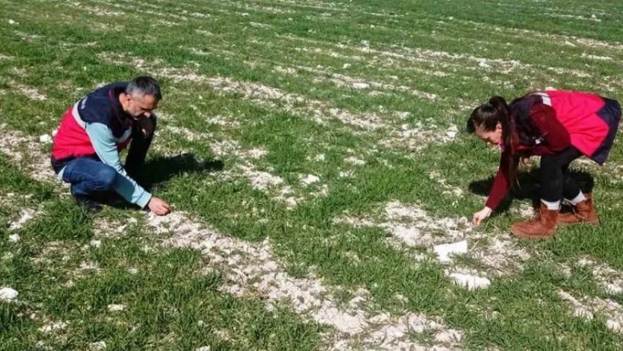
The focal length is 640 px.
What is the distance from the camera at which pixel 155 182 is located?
22.3ft

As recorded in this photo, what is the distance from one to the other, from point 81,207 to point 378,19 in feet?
47.8

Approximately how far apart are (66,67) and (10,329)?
7940 millimetres

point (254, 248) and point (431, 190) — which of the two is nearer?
point (254, 248)

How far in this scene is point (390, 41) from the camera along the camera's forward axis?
15459mm

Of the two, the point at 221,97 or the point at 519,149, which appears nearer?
the point at 519,149

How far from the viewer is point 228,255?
541 cm

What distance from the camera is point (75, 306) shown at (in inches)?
181

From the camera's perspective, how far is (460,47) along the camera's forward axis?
15158 millimetres

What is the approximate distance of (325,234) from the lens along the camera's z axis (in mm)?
5755

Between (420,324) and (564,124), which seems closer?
(420,324)

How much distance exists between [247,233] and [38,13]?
13254 mm

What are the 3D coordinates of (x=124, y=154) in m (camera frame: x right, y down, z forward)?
(-2.19, -0.25, 7.58)

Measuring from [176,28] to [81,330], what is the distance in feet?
41.1

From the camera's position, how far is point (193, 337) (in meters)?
4.29

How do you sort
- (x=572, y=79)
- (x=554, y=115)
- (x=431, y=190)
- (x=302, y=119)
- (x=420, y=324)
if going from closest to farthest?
(x=420, y=324)
(x=554, y=115)
(x=431, y=190)
(x=302, y=119)
(x=572, y=79)

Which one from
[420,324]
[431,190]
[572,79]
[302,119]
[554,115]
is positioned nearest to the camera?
[420,324]

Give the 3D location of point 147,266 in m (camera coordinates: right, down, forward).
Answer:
(-1.31, 0.72, 5.16)

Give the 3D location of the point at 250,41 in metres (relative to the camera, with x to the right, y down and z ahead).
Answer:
(-1.38, -3.06, 14.65)

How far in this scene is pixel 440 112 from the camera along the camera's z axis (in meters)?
9.59

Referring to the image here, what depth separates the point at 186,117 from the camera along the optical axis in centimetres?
899

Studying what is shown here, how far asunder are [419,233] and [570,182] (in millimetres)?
1492

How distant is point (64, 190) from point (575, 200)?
16.5 ft
